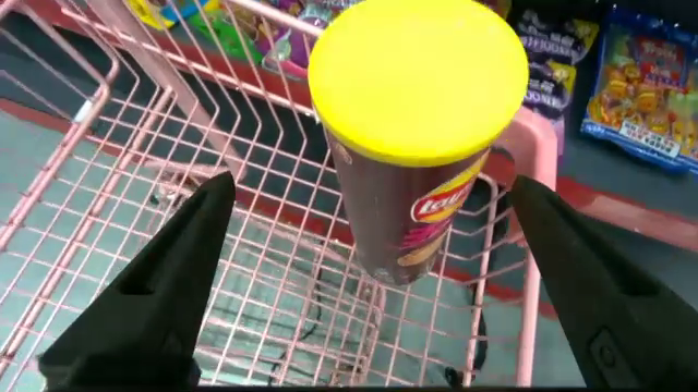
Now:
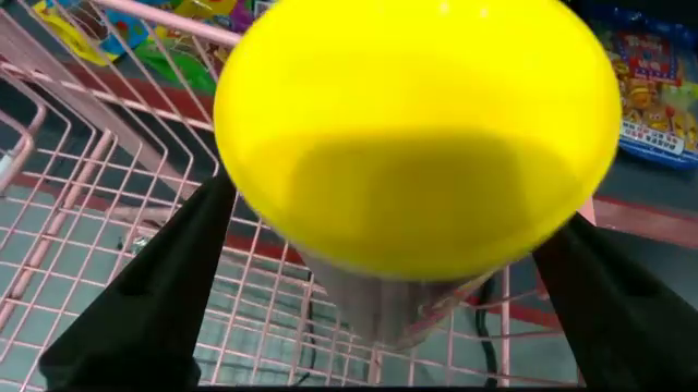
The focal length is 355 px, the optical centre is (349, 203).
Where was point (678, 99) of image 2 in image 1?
[683, 106]
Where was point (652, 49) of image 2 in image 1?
[667, 57]
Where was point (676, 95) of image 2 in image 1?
[682, 102]
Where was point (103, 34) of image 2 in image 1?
[162, 2]
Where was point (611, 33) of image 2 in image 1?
[628, 37]
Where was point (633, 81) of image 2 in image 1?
[642, 85]
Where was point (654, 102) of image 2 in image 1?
[659, 108]
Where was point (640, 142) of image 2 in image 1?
[639, 143]
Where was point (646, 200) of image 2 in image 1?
[636, 197]
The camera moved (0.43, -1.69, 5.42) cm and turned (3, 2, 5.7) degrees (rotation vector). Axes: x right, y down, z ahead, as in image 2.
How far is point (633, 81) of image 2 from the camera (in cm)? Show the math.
Match in image 1: (642, 85)
Lens distortion: small
With the camera's turn undone = (642, 85) rotated by (-3, -2, -5.7) degrees = (605, 82)
Shift in x = 605 - 633 = -28 px
Pixels from centre = 605 - 349 = 256 px
Depth = (focal length * move right - pixels from centre * move ahead) / shift = (355 * 0.43 - 256 * 5.42) / (-28) = (152.65 - 1387.52) / (-28) = -1234.87 / (-28) = 44.1 cm
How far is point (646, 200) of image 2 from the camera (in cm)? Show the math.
Match in image 1: (636, 197)
Lens distortion: small
With the camera's turn undone = (636, 197) rotated by (-3, -2, -5.7) degrees = (615, 188)
Shift in x = 615 - 646 = -31 px
Pixels from centre = 615 - 349 = 266 px
Depth = (focal length * move right - pixels from centre * move ahead) / shift = (355 * 0.43 - 266 * 5.42) / (-31) = (152.65 - 1441.72) / (-31) = -1289.07 / (-31) = 41.6 cm
